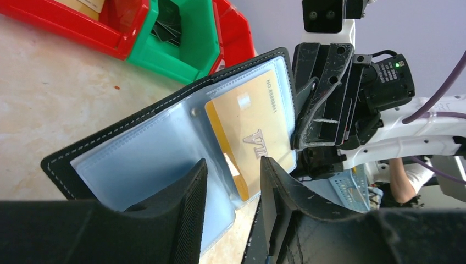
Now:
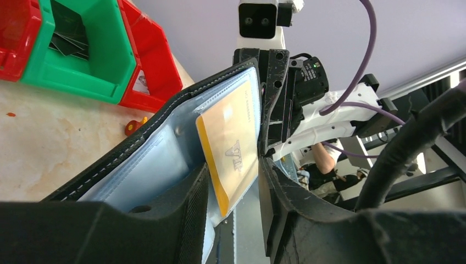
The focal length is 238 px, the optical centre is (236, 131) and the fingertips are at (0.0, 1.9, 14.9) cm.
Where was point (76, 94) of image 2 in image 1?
[166, 75]
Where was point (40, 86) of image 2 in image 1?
[139, 65]
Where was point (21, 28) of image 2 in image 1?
[133, 16]
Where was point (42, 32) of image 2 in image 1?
[147, 19]
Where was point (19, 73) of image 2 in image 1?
[127, 54]
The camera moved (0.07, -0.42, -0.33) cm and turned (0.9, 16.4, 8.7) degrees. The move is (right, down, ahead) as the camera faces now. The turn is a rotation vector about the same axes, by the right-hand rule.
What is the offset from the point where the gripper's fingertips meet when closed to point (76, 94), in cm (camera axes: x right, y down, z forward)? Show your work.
Same point in image 1: (166, 75)
Lens distortion: small
Corrected for the turn = (166, 75) rotated by (-0.9, -16.4, -8.7) degrees = (74, 90)
Disparity in y = 90 - 94 = -4 px, too small to triangulate
Depth: about 29.3 cm
Right of the camera: about -20.0 cm
Down from the camera: about -4.7 cm
From the fingertips = (right, down, depth) - fingertips = (-20.0, -4.7, 29.3) - (0.0, 1.9, 14.9) = (-20.0, -6.6, 14.4) cm
Between the fingers? no
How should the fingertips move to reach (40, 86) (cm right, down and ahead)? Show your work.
Same point in image 1: (139, 65)
Lens distortion: small
Corrected for the turn = (139, 65) rotated by (-0.9, -16.4, -8.7) degrees = (36, 81)
Disparity in y = 81 - 86 = -5 px, too small to triangulate
Depth: about 25.7 cm
Right of the camera: about -21.5 cm
Down from the camera: about -5.0 cm
From the fingertips = (right, down, depth) - fingertips = (-21.5, -5.0, 25.7) - (0.0, 1.9, 14.9) = (-21.5, -6.9, 10.8) cm
Between the fingers? no
